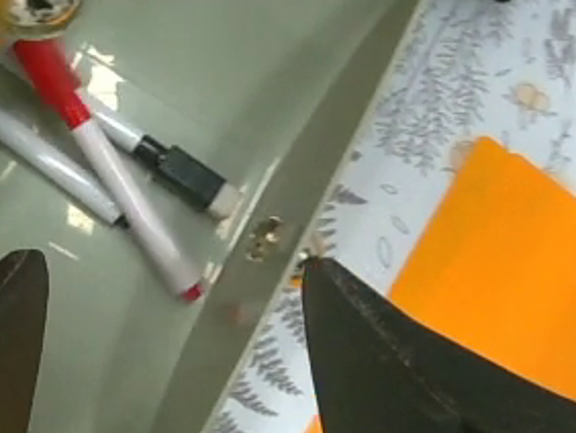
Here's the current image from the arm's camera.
[request] Does the point at 60,399 fall at a range of less than 30 centimetres from the camera?
[reply] yes
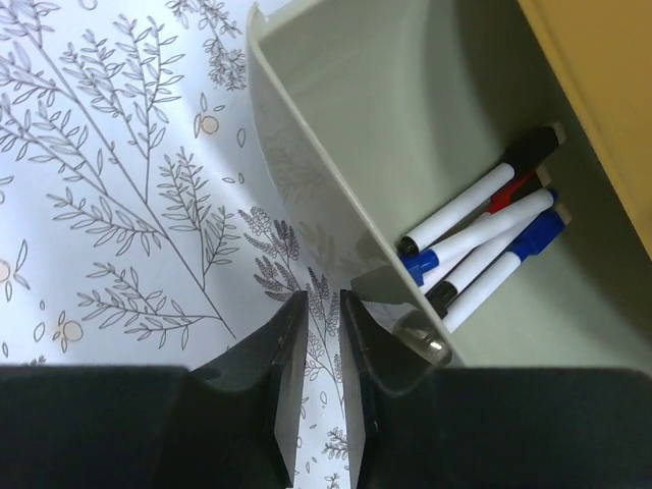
[request] Does the point at 217,286 fall at a range of less than 10 centimetres from the camera?
[reply] no
